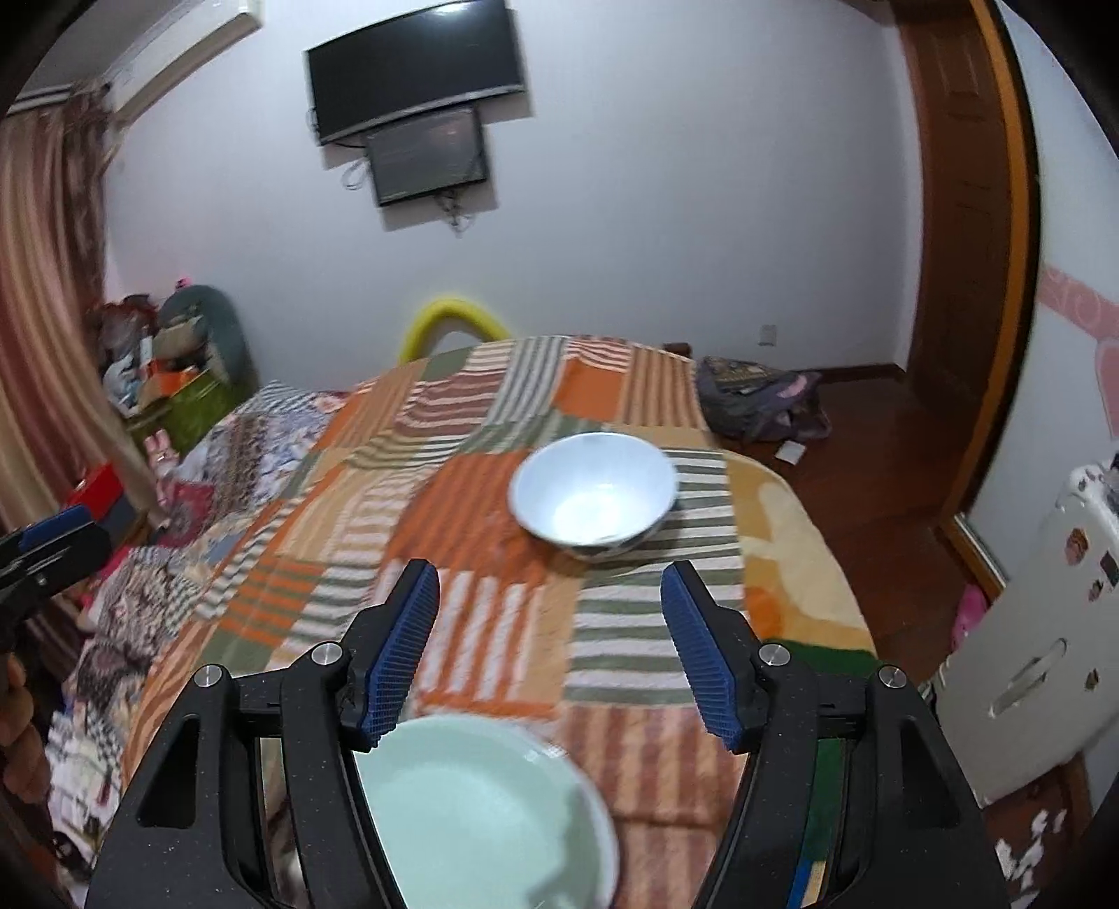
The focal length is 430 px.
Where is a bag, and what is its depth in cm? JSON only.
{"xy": [756, 405], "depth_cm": 132.6}
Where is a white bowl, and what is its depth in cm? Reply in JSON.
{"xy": [595, 493], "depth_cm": 42.2}
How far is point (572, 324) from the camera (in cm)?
155.5
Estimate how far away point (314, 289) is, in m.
1.398
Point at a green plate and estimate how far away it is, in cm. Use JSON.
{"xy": [483, 811], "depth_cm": 20.3}
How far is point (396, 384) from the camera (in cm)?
84.4
